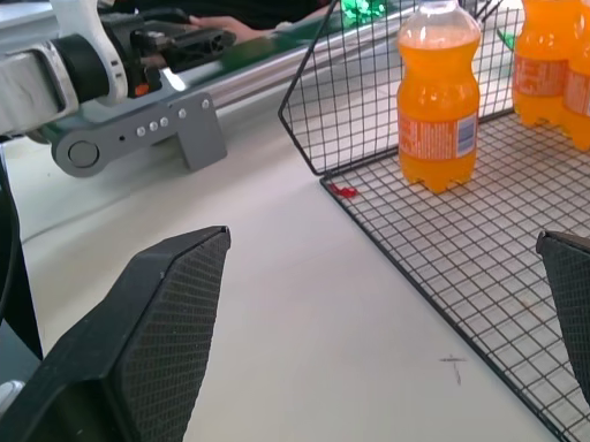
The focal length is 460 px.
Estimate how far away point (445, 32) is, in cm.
30.0
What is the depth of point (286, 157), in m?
0.433
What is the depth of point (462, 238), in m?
0.315
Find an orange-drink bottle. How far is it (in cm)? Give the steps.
Location: (439, 38)
Endpoints: (403, 79), (475, 79)
Span in the image = 475 - 403 = 72 px
True span ≈ 5.0 cm
Depth = focal length · true span / span in the image = 460 · 5.0 / 72 = 31.9 cm
